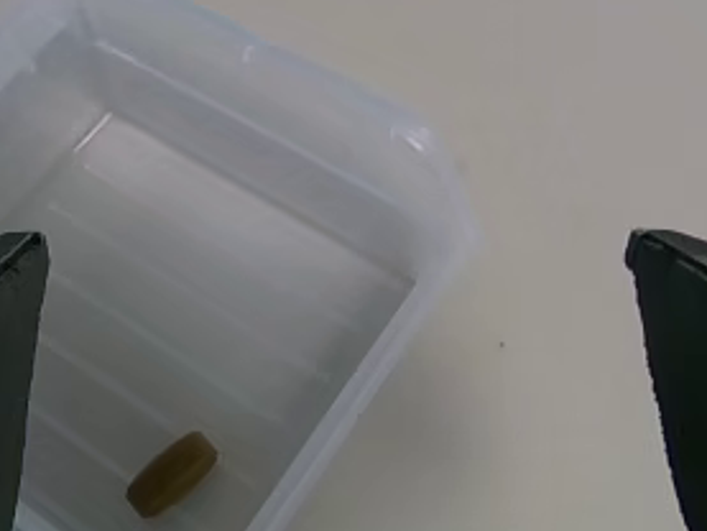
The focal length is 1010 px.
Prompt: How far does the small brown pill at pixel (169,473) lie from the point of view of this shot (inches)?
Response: 8.0

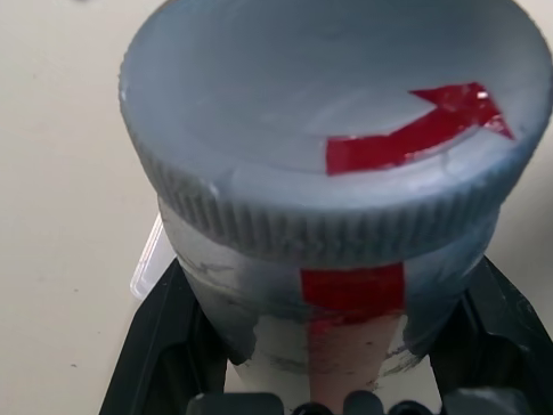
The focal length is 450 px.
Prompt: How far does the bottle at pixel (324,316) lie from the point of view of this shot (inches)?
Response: 2.6

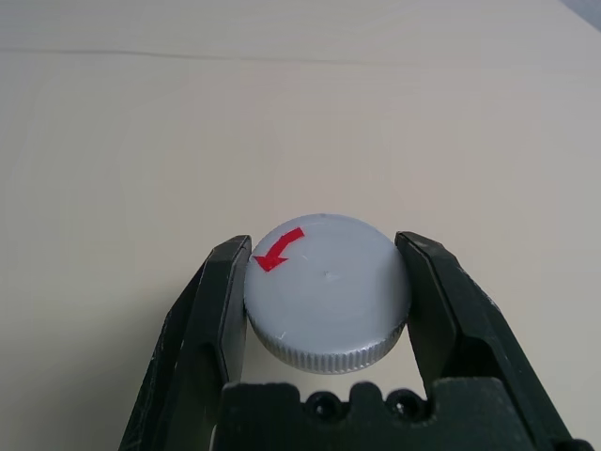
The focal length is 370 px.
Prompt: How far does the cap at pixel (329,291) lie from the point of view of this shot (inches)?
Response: 4.1

